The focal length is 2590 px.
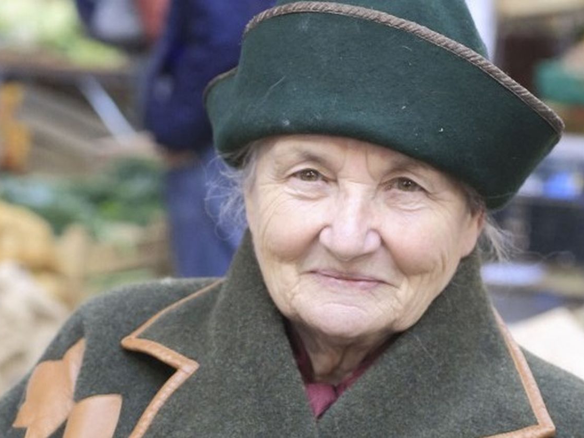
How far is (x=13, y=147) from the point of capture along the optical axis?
15872mm

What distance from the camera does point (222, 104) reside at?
12.8 feet

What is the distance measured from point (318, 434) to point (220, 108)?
1.89 feet

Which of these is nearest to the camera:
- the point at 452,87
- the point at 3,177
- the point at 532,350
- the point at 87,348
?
the point at 452,87

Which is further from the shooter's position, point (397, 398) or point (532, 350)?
point (532, 350)

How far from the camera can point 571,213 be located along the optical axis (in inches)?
420

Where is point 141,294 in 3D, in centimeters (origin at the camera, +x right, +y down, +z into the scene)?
(-25, 13, 430)

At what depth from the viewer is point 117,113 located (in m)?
16.1

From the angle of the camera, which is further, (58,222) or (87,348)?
(58,222)

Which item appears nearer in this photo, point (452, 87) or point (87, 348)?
point (452, 87)

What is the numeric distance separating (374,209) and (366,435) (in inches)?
12.7

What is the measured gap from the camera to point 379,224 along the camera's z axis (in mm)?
3545

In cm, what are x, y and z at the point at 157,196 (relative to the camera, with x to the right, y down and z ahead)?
(-59, -10, 1130)

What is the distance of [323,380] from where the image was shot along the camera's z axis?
395cm

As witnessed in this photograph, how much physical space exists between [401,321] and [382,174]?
27 centimetres

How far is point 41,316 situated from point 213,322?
3.74 meters

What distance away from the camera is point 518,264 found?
1163cm

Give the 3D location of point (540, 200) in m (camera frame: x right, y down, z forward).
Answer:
(1.03, -0.08, 10.76)

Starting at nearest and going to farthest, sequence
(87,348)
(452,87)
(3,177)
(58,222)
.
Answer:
(452,87), (87,348), (58,222), (3,177)

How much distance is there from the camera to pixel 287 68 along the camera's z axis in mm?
3567

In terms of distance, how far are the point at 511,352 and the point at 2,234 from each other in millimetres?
4864

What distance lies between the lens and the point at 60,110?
15.7 m

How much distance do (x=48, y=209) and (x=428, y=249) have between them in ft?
21.0
